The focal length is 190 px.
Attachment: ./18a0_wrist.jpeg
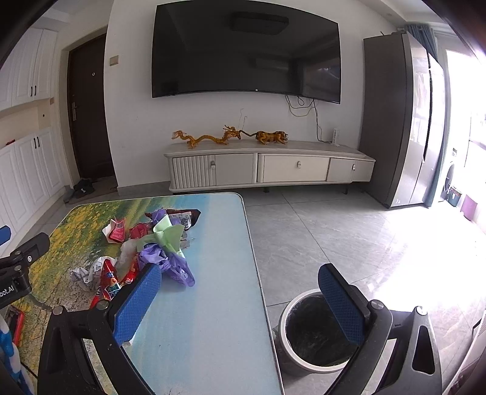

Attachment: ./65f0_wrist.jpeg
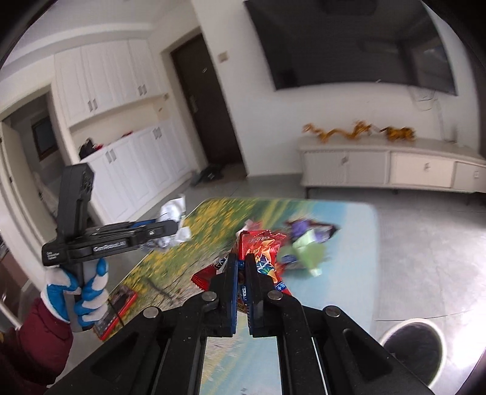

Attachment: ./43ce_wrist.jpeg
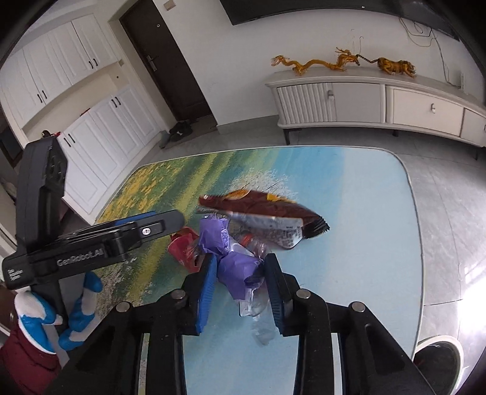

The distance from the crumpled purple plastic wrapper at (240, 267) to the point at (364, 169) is 18.1 cm.
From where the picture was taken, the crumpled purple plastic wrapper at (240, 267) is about 10.9 cm away.
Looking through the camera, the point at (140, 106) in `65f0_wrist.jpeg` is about 200.2 cm away.
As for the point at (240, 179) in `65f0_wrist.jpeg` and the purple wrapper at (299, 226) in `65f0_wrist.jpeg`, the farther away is the point at (240, 179) in `65f0_wrist.jpeg`.
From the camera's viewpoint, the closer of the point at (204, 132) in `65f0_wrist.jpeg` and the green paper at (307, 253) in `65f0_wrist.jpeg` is the green paper at (307, 253) in `65f0_wrist.jpeg`.
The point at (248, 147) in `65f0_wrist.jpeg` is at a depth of 164.5 cm.
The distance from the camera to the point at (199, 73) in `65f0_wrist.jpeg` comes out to 192.7 cm.
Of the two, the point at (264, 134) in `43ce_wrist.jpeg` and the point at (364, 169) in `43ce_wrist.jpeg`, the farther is the point at (264, 134) in `43ce_wrist.jpeg`.
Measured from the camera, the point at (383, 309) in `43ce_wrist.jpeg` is 9.4 cm away.
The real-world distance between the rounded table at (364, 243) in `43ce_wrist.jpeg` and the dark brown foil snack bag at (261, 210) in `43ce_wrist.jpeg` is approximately 9.5 cm.
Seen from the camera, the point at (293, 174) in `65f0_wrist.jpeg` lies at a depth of 158.0 cm.
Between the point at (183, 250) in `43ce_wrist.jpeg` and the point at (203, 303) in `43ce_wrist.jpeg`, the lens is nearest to the point at (203, 303) in `43ce_wrist.jpeg`.
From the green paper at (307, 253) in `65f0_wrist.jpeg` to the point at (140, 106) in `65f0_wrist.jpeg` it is 271.8 cm.
